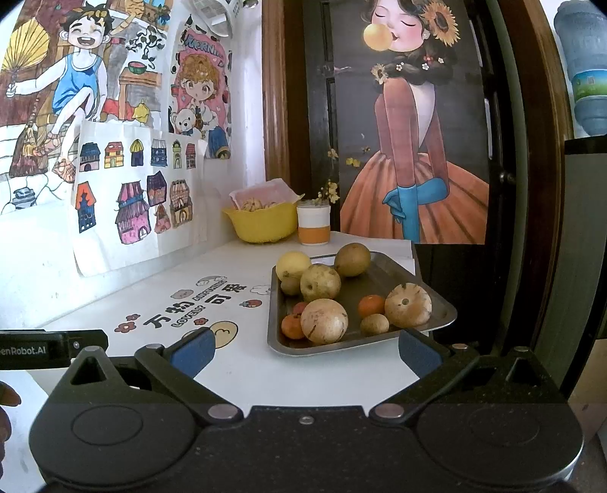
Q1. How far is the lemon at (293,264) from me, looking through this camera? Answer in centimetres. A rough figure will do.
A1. 42

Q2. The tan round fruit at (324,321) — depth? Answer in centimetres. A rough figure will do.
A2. 26

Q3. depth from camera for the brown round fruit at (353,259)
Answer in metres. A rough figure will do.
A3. 0.43

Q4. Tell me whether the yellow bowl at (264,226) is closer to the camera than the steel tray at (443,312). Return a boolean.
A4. false

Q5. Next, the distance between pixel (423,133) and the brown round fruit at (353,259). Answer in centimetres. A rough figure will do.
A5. 74

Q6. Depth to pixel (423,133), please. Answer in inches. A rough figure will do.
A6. 35

